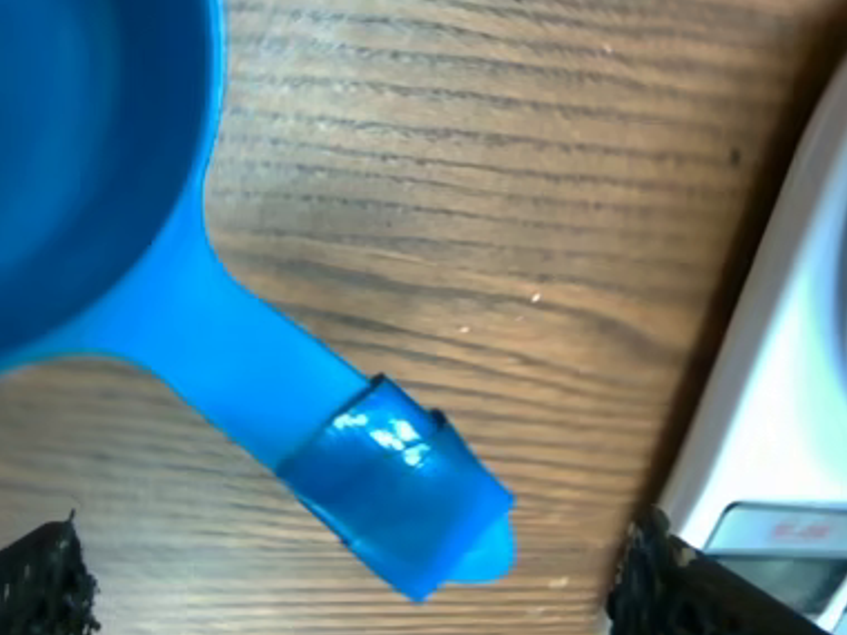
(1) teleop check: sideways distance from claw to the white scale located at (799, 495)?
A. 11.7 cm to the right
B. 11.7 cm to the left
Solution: A
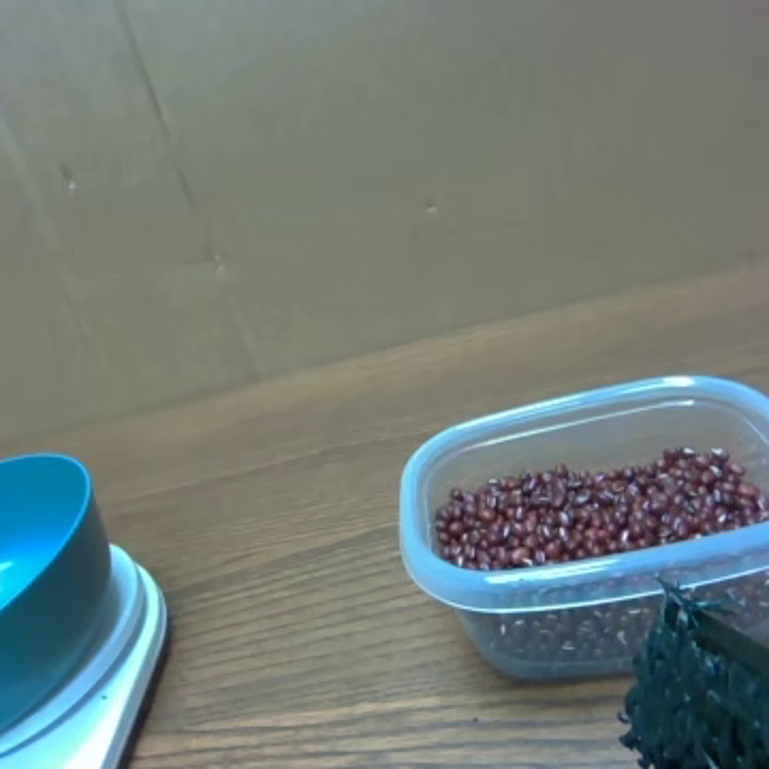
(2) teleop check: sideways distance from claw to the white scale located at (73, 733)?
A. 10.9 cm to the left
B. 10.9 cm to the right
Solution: A
